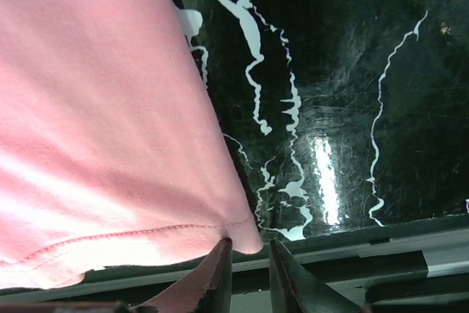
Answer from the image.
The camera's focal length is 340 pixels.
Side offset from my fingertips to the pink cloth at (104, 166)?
Best guess: 4.9 cm left.
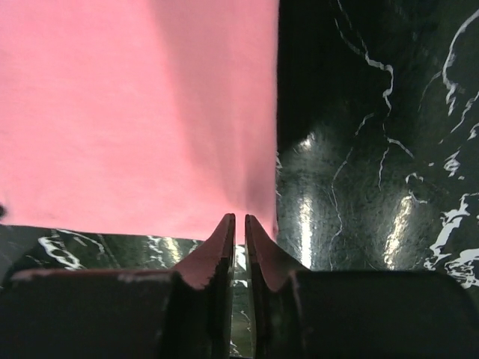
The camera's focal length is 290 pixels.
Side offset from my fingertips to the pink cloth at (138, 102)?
Best guess: 4.9 cm left.
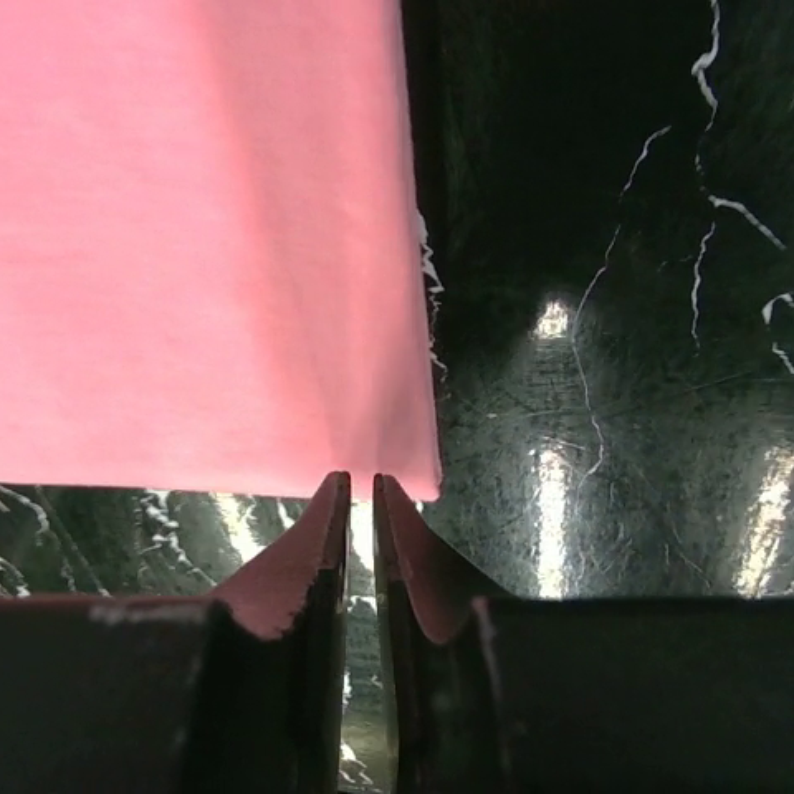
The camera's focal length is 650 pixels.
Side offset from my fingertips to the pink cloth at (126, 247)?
Best guess: 5.1 cm left.
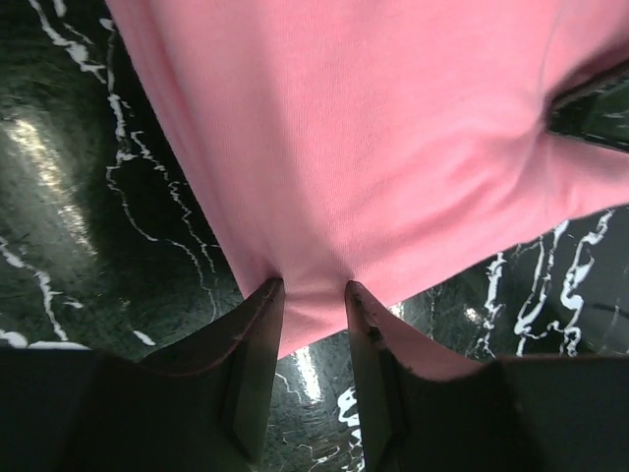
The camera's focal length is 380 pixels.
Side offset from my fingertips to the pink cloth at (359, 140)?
Best guess: 1.6 cm right.
